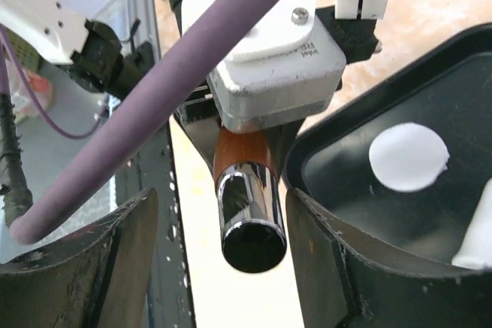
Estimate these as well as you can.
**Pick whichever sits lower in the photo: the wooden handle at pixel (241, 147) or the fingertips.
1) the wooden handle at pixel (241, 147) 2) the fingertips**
2) the fingertips

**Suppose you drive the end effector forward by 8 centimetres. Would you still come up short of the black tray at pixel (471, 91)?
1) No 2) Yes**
2) Yes

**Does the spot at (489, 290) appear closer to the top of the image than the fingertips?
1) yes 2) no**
2) no

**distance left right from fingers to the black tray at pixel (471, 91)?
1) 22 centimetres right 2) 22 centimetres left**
1) 22 centimetres right

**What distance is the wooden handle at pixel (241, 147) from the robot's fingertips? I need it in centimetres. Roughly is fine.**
4 centimetres

